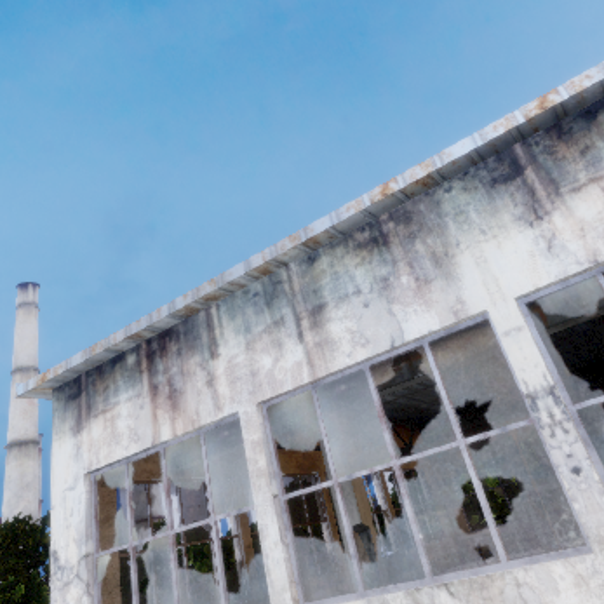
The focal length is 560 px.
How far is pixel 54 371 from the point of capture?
11215 millimetres

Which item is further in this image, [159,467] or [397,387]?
[159,467]

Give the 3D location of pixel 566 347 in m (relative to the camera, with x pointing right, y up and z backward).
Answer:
(8.92, -1.35, -19.91)

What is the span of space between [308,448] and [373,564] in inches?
307

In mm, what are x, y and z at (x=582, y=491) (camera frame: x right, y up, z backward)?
(2876, -1883, -6341)

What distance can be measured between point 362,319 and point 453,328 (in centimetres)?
125

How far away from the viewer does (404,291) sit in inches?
308

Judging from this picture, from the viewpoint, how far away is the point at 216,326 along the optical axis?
31.6ft

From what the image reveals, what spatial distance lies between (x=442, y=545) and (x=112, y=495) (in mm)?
15891

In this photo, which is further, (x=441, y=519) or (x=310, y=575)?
(x=310, y=575)

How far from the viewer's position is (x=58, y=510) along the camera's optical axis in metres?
10.9

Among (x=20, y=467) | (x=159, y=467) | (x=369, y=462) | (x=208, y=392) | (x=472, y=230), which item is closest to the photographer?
(x=472, y=230)

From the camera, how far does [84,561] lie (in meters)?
10.2

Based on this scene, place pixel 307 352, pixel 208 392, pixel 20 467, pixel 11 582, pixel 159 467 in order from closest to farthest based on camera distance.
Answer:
pixel 307 352 → pixel 208 392 → pixel 159 467 → pixel 11 582 → pixel 20 467

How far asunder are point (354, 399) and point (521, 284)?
4.98m

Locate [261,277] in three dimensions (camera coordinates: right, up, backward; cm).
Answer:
(-68, 45, -926)

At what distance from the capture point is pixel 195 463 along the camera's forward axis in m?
13.5

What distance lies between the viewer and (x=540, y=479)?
3212 cm

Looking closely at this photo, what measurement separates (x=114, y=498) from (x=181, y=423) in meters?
3.49

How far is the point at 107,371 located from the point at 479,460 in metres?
26.4

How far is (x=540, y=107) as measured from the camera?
22.2 feet

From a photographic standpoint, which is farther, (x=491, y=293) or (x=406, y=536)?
(x=406, y=536)

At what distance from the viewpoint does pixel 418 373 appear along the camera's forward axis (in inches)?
417
